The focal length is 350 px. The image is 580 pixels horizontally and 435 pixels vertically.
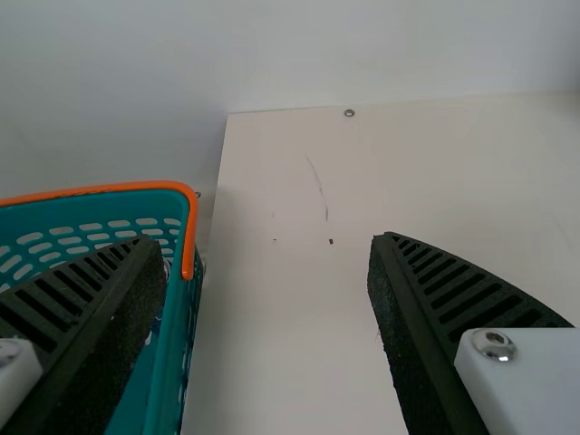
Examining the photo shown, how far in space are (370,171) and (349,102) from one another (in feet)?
0.42

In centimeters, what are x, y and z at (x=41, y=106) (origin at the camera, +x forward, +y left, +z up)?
(48.7, 34.6, 14.7)

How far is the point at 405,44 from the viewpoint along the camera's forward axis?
42.8 cm

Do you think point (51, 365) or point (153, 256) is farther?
point (153, 256)

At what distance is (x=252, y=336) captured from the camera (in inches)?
12.22

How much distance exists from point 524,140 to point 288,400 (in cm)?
39.9

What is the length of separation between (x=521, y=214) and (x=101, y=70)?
52.3 centimetres

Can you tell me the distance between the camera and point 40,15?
398 mm

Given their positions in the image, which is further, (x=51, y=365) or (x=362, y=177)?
(x=362, y=177)

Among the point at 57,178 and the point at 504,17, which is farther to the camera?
the point at 57,178

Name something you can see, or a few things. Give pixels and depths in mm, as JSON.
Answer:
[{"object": "basket", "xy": [188, 237], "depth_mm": 295}]

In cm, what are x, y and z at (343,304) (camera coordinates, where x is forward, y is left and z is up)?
(32.1, -4.8, -8.4)

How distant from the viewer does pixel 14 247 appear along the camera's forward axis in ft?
1.32

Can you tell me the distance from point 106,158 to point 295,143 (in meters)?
0.32

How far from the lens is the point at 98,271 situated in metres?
0.10

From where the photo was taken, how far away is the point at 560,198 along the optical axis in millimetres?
372

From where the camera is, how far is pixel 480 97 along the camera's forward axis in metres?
0.48

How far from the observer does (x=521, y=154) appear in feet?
1.35
